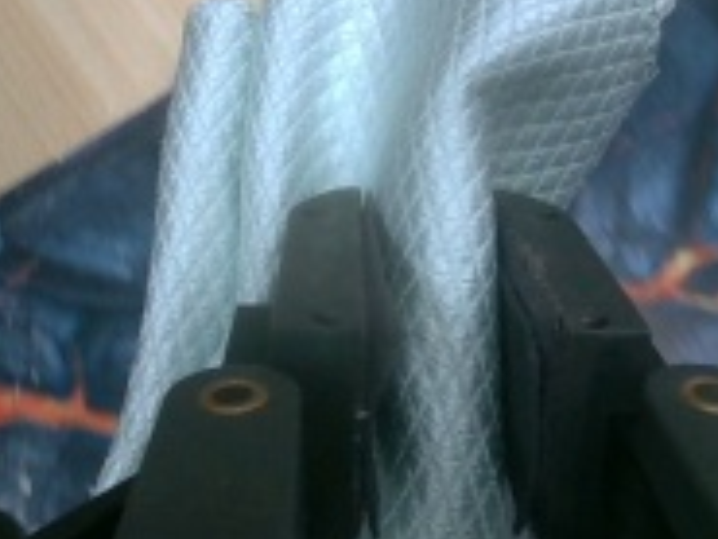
between the surface at [300, 87] and the surface at [638, 129] which is further from camera

the surface at [638, 129]

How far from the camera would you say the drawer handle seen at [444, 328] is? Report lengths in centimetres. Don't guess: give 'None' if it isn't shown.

None

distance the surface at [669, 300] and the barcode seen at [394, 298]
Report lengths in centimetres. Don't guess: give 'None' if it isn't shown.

None

is there a pale green cloth here

yes

